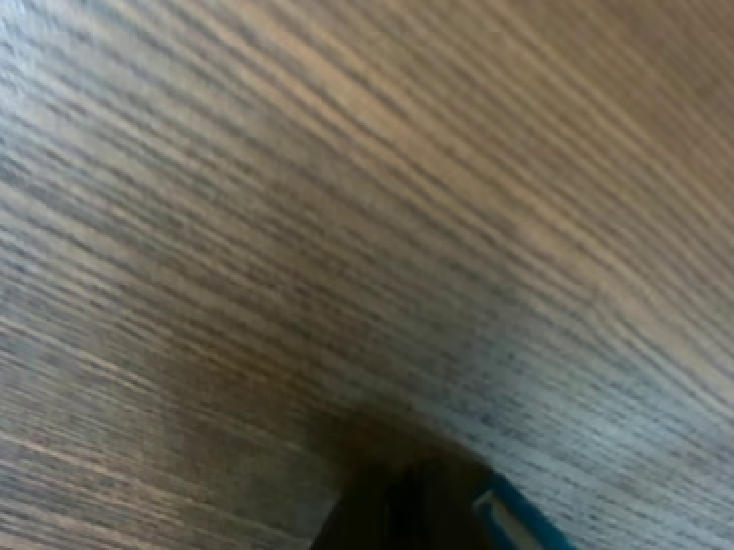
d_depth(the spot at (x=723, y=355), the spot at (x=240, y=515)) ... 2.4 centimeters
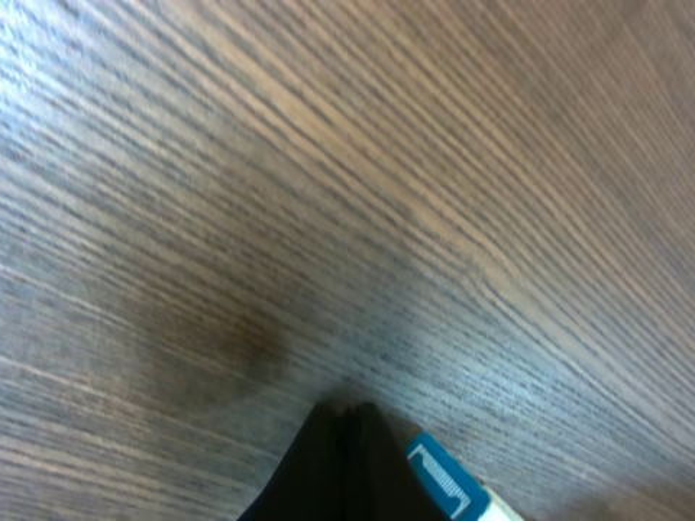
d_depth(the spot at (x=669, y=104), the spot at (x=411, y=320)) ... 2.0 centimeters
